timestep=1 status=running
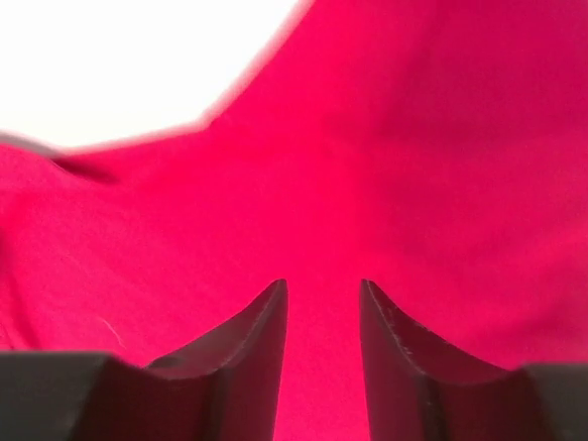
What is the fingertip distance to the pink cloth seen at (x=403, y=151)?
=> My estimate: 11.3 centimetres.
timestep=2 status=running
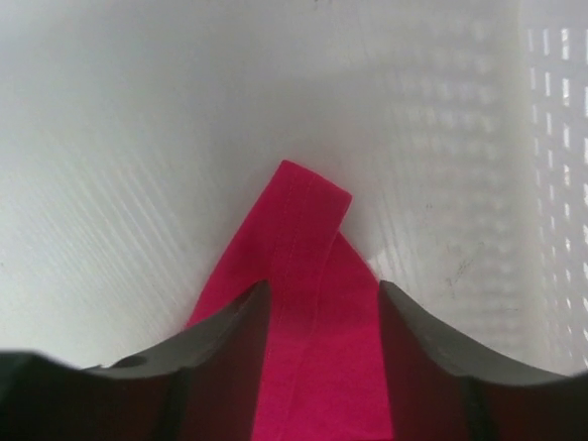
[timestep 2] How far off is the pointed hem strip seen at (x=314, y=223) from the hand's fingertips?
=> 2.7 centimetres away.
